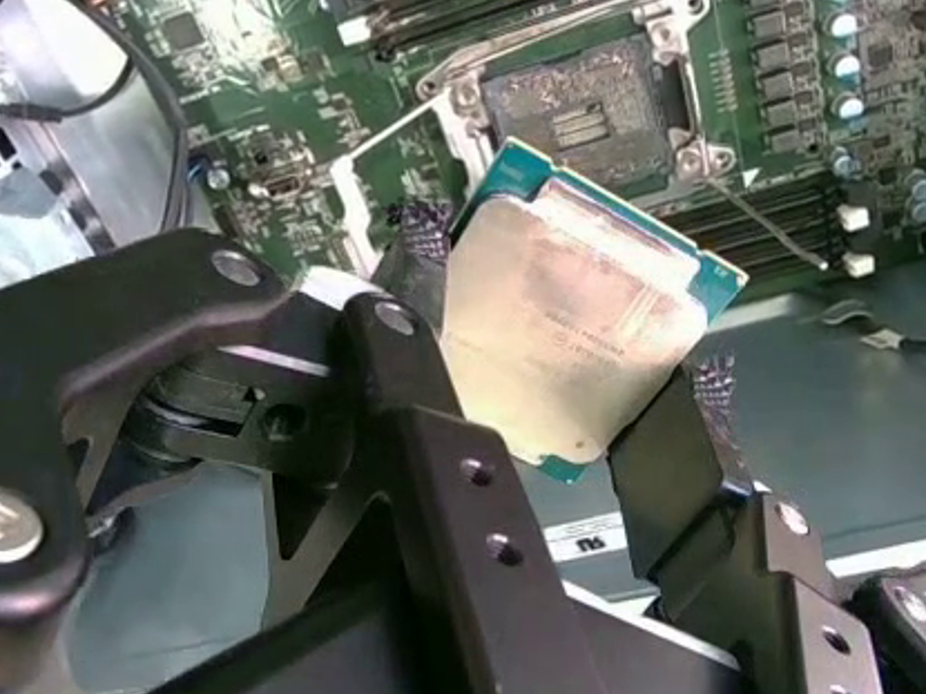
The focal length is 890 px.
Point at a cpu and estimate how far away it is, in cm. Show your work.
Pixel: (576, 311)
Edges: (450, 253), (661, 383)
Size in pixels = √((661 - 450)² + (383 - 253)²) = 248 px
True size ≈ 4.0 cm
Distance = focal length · true size / size in pixels = 890 · 4.0 / 248 = 14.4 cm
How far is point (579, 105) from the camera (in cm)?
31.1
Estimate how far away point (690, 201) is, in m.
0.333
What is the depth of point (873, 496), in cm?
26.0
